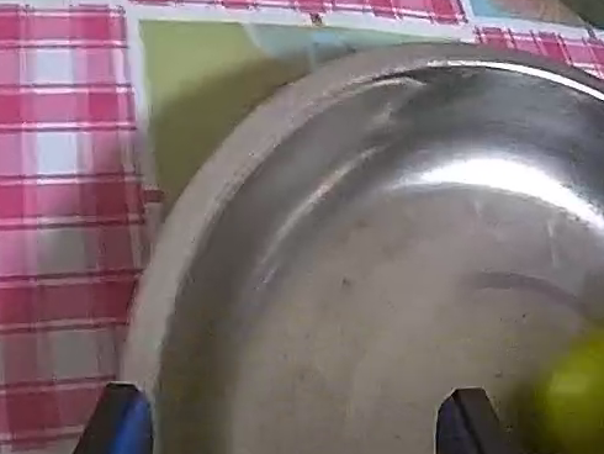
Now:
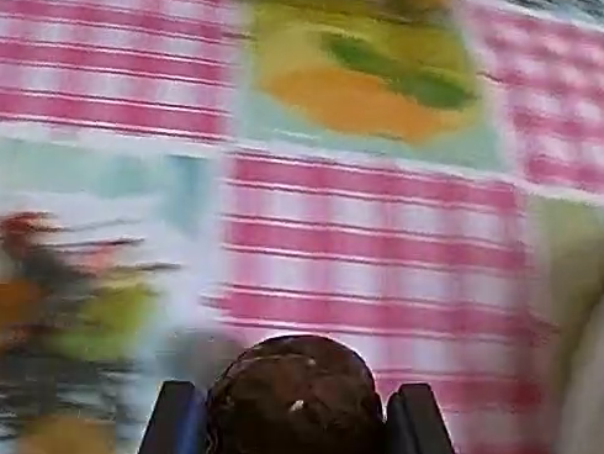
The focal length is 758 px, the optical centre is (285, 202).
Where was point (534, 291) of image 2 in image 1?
[130, 147]
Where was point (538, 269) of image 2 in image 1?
[137, 116]
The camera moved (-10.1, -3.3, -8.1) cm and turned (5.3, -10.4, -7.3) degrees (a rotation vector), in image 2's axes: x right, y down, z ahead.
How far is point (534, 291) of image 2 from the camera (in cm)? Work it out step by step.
In image 1: (130, 147)
Lens distortion: too large to triangulate
Estimated depth: about 28.6 cm
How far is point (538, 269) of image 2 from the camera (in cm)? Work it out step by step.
In image 1: (137, 116)
Lens distortion: too large to triangulate
Estimated depth: about 29.1 cm
